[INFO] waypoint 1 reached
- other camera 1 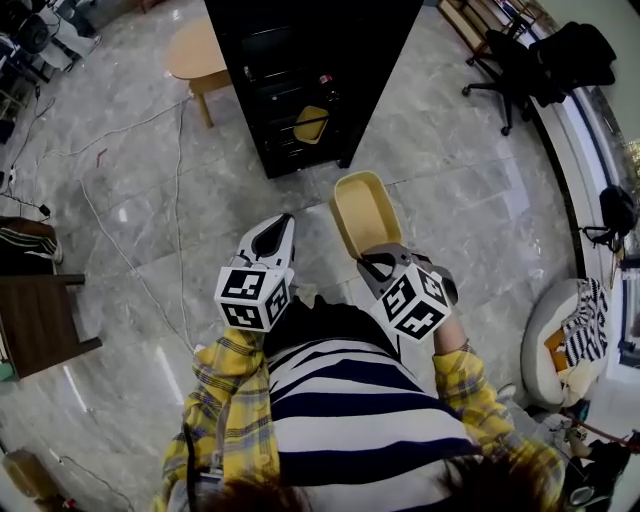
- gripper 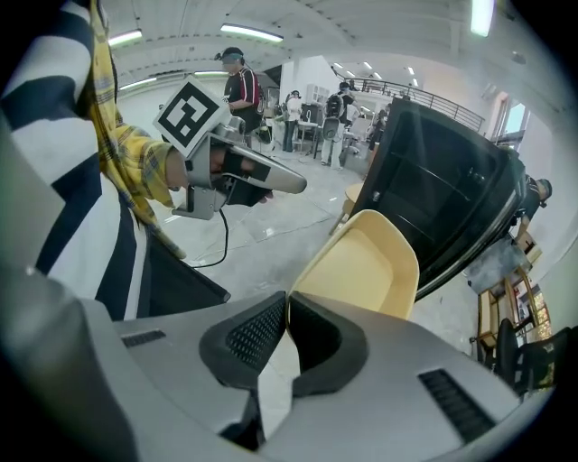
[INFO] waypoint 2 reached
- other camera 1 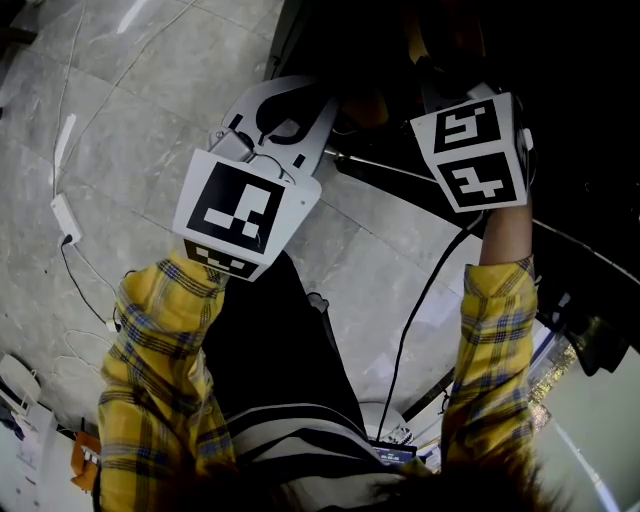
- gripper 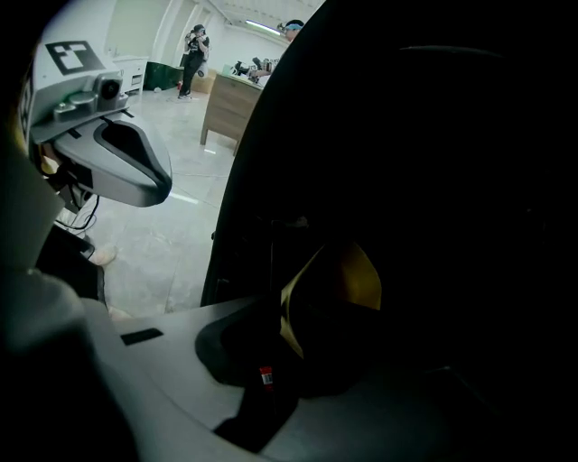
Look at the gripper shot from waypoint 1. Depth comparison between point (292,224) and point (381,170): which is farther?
point (292,224)

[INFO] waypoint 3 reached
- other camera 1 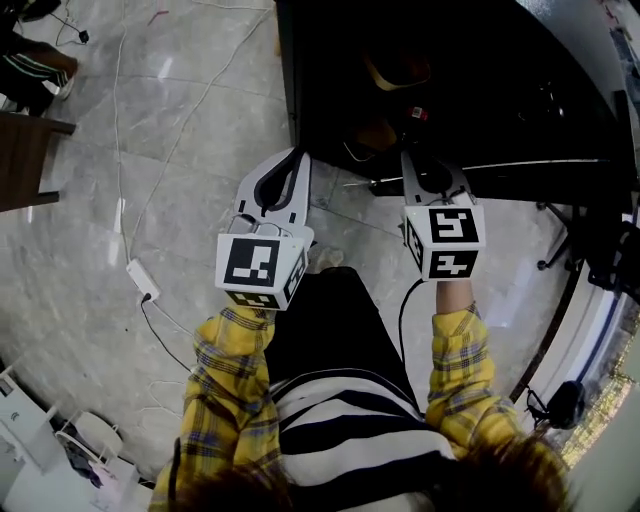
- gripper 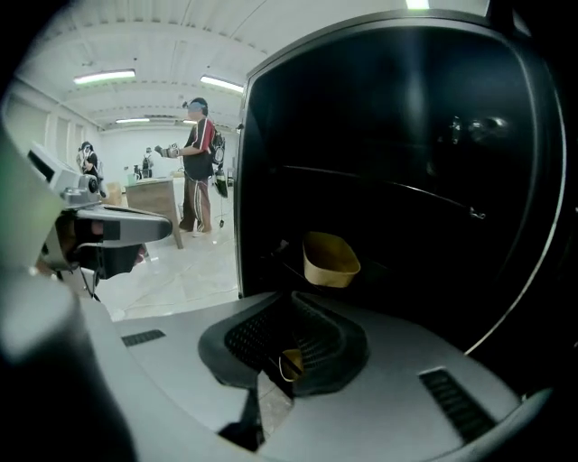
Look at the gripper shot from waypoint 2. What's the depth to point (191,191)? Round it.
0.9 m

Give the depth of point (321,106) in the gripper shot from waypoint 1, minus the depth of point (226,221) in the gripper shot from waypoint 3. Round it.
0.8 m

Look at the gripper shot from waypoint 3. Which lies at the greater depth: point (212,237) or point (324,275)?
point (212,237)

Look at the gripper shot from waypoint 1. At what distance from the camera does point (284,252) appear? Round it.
1.1 m

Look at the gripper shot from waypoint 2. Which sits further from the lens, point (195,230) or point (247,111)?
point (247,111)

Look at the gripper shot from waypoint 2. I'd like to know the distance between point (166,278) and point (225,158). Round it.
1.2 m

